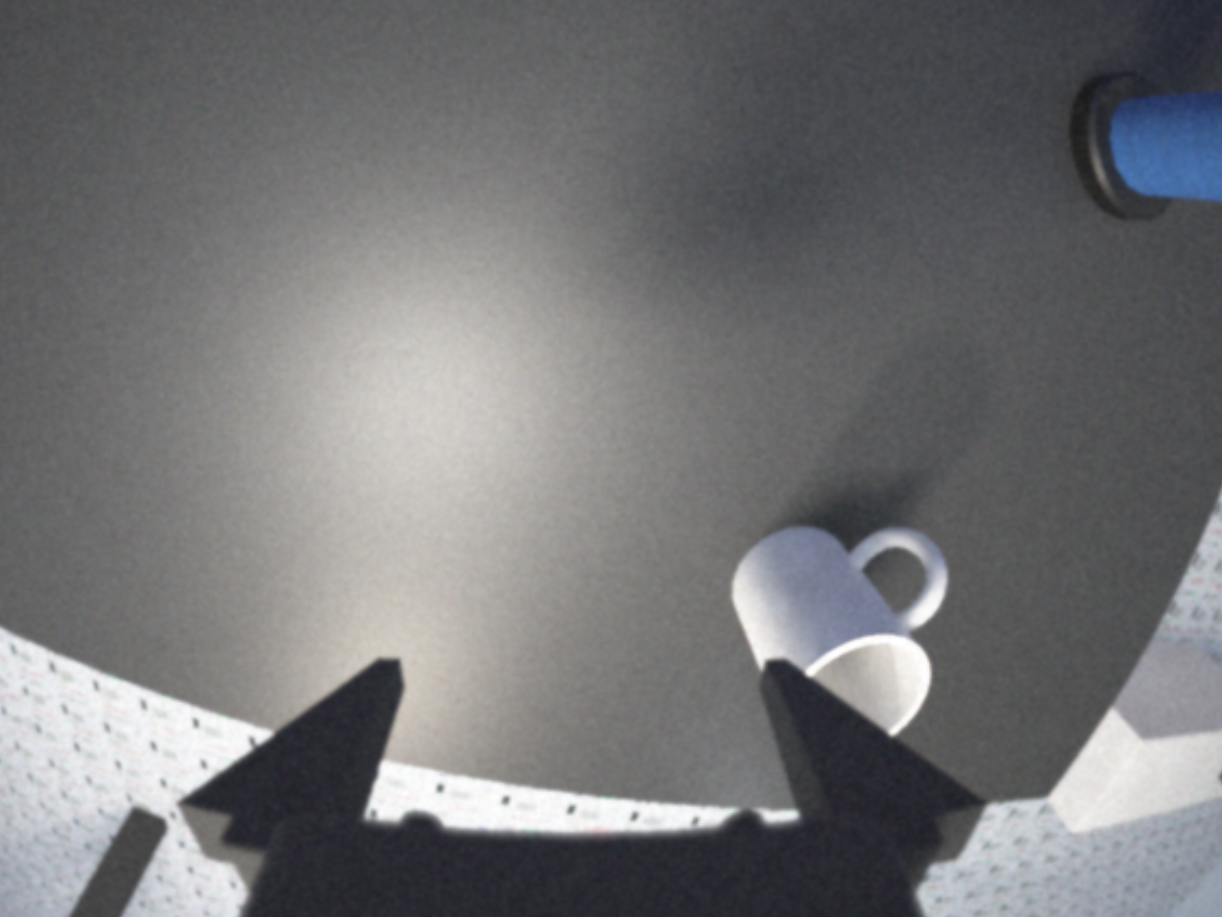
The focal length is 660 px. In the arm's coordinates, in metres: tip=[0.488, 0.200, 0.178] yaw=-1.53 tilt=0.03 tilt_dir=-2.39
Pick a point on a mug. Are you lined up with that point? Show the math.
Mug: at (839, 612)
Spot straight below the gripper: (573, 385)
Offset right in the image: about 0.116 m
Offset up in the image: about -0.080 m
Image right, in the arm's axes = (cos(yaw), sin(yaw)) = (cos(-1.53), sin(-1.53)) = (0.041, -0.999)
Image up, in the arm's axes = (-sin(yaw), cos(yaw)) = (0.999, 0.041)
Move = offset right * image right + offset up * image up = 0.116 * (0.041, -0.999) + (-0.080) * (0.999, 0.041) = (-0.075, -0.119) m
New position = tip + move = (0.488, 0.200) + (-0.075, -0.119) = (0.413, 0.081) m
Distance to move = sqrt((-0.075)^2 + (-0.119)^2) = 0.141 m
Lined up (within 0.02 m)? 0.141 >= 0.02, so no
